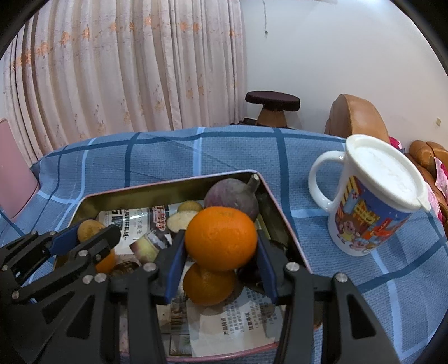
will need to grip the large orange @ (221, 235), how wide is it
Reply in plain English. The physical width of the large orange @ (221, 235) comes out to 4.4 cm.
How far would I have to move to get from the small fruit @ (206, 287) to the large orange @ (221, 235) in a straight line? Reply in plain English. In the real scene, the small fruit @ (206, 287) and the large orange @ (221, 235) are separated by 4.0 cm, point to point.
